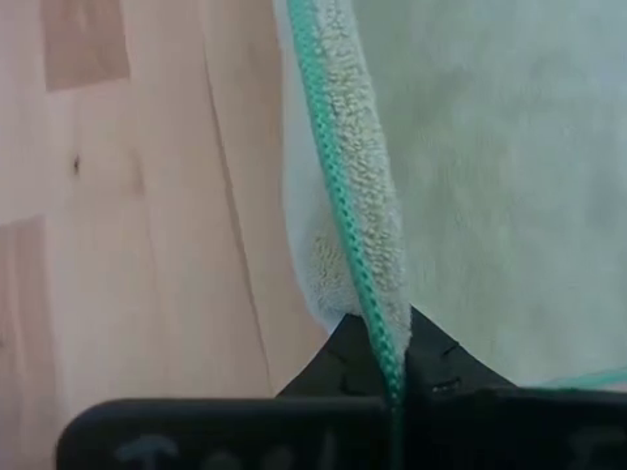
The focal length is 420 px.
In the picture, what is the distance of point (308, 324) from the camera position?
7.98 inches

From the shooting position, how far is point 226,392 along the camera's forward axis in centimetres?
19.4

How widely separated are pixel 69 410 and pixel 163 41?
0.202 metres

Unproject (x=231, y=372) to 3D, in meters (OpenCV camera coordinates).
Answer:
(-0.037, 0.063, 0.196)

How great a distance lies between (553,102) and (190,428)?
26.8cm

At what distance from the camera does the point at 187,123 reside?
9.24 inches

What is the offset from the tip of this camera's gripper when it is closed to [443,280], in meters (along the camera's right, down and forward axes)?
(0.050, 0.003, 0.100)

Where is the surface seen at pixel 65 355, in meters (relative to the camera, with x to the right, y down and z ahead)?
(-0.114, 0.056, 0.199)

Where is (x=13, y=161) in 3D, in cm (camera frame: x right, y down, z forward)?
(-15.8, -3.9, 22.8)

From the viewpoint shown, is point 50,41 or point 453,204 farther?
point 50,41

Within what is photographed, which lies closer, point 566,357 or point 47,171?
point 566,357

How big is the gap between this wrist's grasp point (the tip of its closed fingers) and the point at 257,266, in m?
0.111

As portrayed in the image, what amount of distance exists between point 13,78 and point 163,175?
108 millimetres

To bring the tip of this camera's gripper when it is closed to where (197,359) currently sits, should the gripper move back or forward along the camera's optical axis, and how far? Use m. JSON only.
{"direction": "forward", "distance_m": 0.089}

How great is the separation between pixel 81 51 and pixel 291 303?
0.191 m

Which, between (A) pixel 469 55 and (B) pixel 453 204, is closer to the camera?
(B) pixel 453 204

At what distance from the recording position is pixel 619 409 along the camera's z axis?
34 millimetres

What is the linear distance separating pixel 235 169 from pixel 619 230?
205mm

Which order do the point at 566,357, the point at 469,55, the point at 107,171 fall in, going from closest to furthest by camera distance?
the point at 566,357 < the point at 107,171 < the point at 469,55

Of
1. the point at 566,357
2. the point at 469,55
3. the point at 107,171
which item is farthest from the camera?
the point at 469,55

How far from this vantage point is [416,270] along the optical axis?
210mm

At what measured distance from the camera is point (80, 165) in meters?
0.227

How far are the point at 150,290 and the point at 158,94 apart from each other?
0.362 ft

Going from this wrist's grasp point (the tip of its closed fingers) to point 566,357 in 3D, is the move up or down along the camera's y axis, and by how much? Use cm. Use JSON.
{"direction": "down", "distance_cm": 3.9}

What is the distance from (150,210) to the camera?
22.0cm

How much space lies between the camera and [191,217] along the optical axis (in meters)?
0.219

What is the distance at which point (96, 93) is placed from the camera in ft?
0.789
